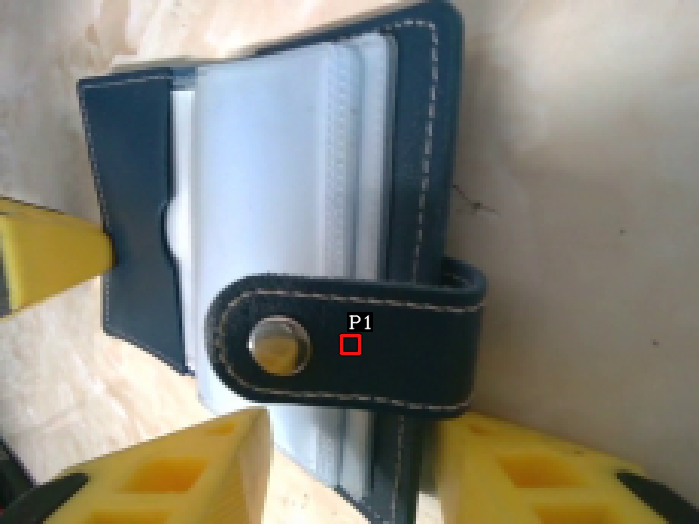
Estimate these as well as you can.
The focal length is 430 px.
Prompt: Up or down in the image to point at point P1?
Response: Up.

